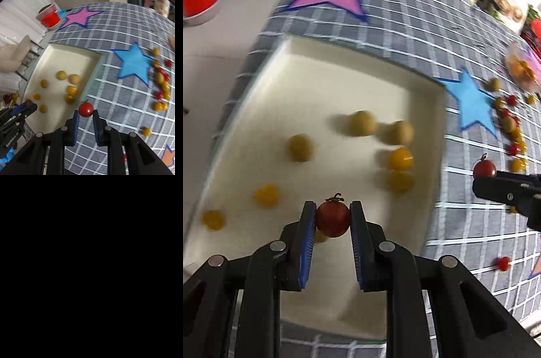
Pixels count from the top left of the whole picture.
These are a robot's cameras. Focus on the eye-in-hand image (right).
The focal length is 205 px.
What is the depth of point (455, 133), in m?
0.235
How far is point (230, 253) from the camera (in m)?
0.169
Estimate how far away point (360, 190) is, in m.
0.201
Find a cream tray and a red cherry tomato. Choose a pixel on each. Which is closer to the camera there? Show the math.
Cream tray: pixel (348, 58), depth ≈ 23.5 cm
Red cherry tomato: pixel (333, 222), depth ≈ 11.1 cm
Depths: 11.1 < 23.5
Answer: red cherry tomato
